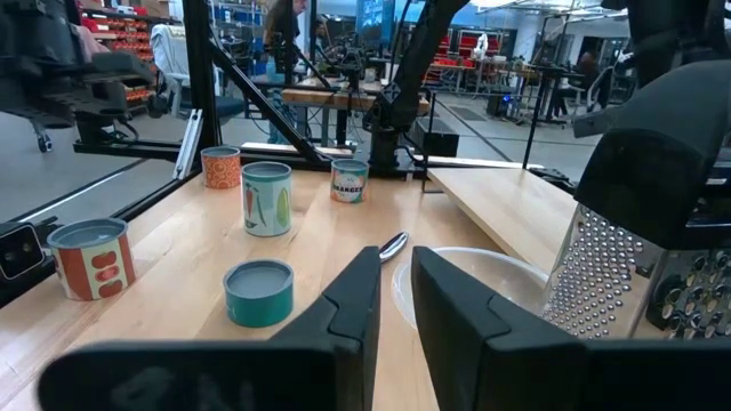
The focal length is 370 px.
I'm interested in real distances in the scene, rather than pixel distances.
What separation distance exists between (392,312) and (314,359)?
1.143 feet

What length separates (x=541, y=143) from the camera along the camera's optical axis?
3.335m

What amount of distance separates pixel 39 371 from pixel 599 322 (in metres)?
0.382

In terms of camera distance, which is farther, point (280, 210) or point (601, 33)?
point (601, 33)

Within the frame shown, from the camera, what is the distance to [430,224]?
0.564m

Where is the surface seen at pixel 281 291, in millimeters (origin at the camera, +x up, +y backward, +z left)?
(-79, -334, 74)

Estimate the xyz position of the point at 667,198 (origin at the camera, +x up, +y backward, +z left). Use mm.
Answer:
(3, -150, -125)

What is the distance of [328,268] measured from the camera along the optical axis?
1.419ft

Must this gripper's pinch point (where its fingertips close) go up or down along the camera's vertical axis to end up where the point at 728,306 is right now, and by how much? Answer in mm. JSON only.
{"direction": "down", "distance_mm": 31}

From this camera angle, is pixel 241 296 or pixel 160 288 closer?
pixel 241 296

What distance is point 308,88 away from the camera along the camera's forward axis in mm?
1960

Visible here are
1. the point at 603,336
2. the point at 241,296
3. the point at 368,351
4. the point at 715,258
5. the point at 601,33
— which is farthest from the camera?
the point at 601,33

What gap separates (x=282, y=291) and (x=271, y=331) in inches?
1.45

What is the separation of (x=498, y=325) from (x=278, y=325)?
1.013 ft

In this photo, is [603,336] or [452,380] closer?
[452,380]

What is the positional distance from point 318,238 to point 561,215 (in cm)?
33.6

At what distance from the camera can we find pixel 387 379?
0.955 ft

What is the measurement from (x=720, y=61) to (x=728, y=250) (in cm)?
8.1

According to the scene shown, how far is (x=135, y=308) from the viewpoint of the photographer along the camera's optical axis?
346 mm

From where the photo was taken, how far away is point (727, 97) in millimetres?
140

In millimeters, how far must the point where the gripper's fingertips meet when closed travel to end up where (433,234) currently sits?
433

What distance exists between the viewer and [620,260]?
0.573 ft

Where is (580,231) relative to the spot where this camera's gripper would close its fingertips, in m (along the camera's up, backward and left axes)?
(0.004, -0.085, -0.105)

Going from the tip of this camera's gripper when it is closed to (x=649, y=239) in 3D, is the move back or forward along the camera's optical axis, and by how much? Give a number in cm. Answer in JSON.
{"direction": "forward", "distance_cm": 4.8}

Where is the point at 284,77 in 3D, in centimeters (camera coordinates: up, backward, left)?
(69.1, -199.5, 42.5)

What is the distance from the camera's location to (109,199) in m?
0.617

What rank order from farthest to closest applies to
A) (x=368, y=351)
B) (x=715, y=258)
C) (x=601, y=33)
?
(x=601, y=33) > (x=715, y=258) > (x=368, y=351)
